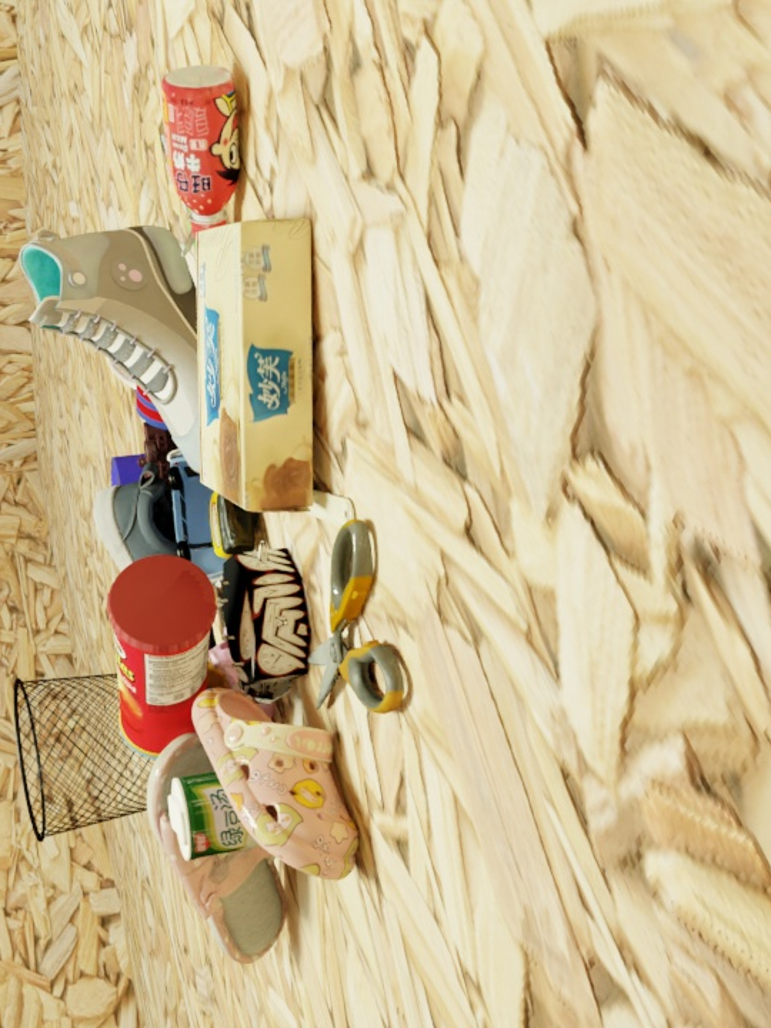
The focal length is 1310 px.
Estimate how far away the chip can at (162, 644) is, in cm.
111.1
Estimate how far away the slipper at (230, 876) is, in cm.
118.2
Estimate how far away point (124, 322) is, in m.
1.119
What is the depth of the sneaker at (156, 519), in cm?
134.0
